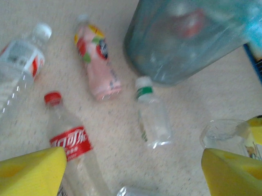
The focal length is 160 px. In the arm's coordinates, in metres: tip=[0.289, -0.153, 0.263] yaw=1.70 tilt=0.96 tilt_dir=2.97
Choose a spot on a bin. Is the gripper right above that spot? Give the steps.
Bin: pixel (184, 41)
Spot straight below the gripper: (86, 164)
Gap right in the image ≈ 0.129 m
Gap up in the image ≈ 0.202 m
Image right, in the arm's axes = (cos(yaw), sin(yaw)) = (cos(1.70), sin(1.70)) = (-0.129, 0.992)
Image up, in the arm's axes = (-sin(yaw), cos(yaw)) = (-0.992, -0.129)
Move = gap right · image right + gap up · image up = 0.129 · (-0.129, 0.992) + 0.202 · (-0.992, -0.129) = (-0.217, 0.102) m
New position = tip + move = (0.289, -0.153) + (-0.217, 0.102) = (0.072, -0.051) m
Distance to move = √((-0.217)² + 0.102²) = 0.240 m
Lined up (within 0.02 m)? 0.240 ≥ 0.02, so no
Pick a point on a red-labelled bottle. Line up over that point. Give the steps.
Red-labelled bottle: pixel (72, 141)
Spot straight below the gripper: (86, 164)
Gap right in the image ≈ -0.029 m
Gap up in the image ≈ 0.033 m
Image right, in the arm's axes = (cos(yaw), sin(yaw)) = (cos(1.70), sin(1.70)) = (-0.129, 0.992)
Image up, in the arm's axes = (-sin(yaw), cos(yaw)) = (-0.992, -0.129)
Move = gap right · image right + gap up · image up = -0.029 · (-0.129, 0.992) + 0.033 · (-0.992, -0.129) = (-0.029, -0.033) m
New position = tip + move = (0.289, -0.153) + (-0.029, -0.033) = (0.260, -0.186) m
Distance to move = √((-0.029)² + (-0.033)²) = 0.044 m
Lined up before moving (within 0.02 m)? 0.044 ≥ 0.02, so no
